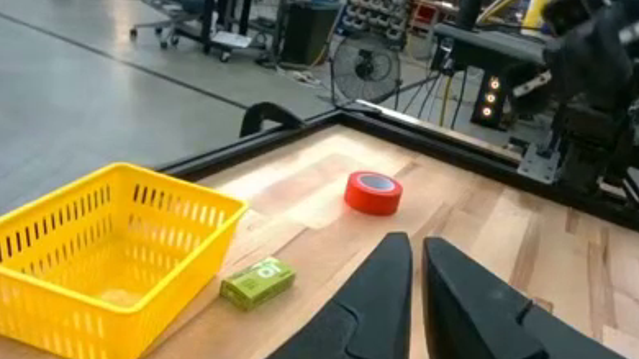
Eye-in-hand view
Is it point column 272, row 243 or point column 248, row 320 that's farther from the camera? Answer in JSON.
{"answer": "point column 272, row 243"}
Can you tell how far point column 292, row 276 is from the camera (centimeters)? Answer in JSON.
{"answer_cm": 49}
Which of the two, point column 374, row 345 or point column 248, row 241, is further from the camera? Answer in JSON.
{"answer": "point column 248, row 241"}
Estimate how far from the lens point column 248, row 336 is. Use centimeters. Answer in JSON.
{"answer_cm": 42}
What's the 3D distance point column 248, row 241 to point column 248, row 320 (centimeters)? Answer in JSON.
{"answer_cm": 13}
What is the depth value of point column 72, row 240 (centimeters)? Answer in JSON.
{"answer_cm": 43}
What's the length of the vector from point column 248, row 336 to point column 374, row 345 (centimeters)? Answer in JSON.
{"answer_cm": 37}
